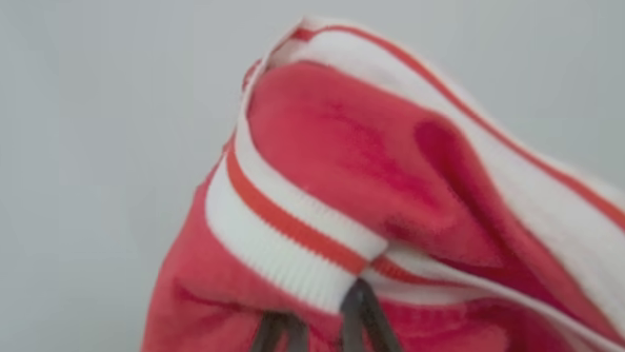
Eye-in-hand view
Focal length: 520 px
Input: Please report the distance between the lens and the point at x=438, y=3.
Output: 0.412 m.
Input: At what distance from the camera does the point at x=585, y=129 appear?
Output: 0.435 m.
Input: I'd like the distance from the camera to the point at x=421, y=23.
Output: 0.424 m.
